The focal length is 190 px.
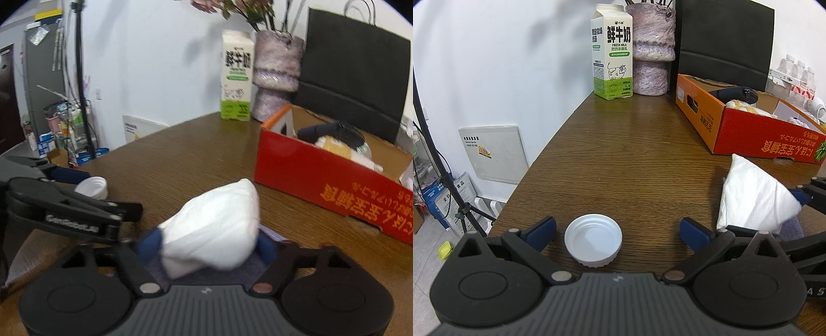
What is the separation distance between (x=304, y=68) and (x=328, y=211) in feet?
1.08

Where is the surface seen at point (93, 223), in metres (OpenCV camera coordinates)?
(-0.071, 0.023, 0.103)

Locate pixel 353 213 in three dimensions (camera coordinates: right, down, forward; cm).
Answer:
(17.8, 3.3, 18.2)

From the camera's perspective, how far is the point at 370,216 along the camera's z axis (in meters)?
0.17

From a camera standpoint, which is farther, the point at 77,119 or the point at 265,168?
the point at 77,119

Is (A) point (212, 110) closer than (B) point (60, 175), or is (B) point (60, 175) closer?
(B) point (60, 175)

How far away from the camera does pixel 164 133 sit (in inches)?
14.92

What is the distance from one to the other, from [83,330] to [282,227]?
18.7 cm

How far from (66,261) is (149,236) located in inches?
2.24

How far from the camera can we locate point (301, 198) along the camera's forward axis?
0.21 m

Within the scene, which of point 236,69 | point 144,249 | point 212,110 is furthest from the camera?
point 212,110

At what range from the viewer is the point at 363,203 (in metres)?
0.17

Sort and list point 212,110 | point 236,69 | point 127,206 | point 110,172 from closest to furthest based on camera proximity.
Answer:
point 127,206 → point 110,172 → point 236,69 → point 212,110

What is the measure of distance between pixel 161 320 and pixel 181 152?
0.28 meters

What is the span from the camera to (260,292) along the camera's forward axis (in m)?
0.05

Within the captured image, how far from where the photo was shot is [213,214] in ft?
0.41

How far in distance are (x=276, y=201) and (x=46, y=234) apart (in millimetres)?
271

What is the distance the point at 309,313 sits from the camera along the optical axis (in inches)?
1.57

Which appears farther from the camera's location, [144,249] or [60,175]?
[60,175]

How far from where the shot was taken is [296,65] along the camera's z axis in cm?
34.6

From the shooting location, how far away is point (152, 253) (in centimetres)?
10.6

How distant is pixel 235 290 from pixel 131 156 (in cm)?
28.4

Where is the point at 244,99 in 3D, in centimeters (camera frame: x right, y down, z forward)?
(9.3, -21.3, 43.5)
